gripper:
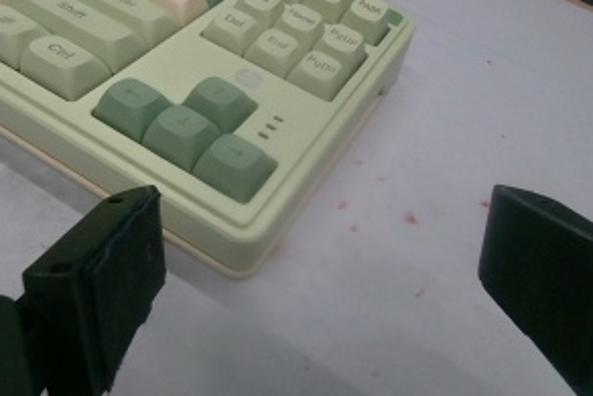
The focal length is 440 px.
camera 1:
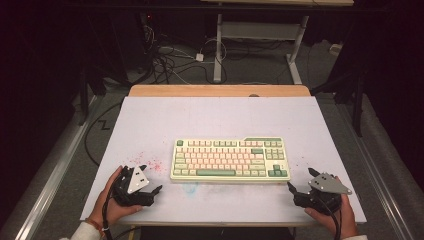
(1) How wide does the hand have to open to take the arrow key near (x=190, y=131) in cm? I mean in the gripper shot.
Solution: 1.7cm
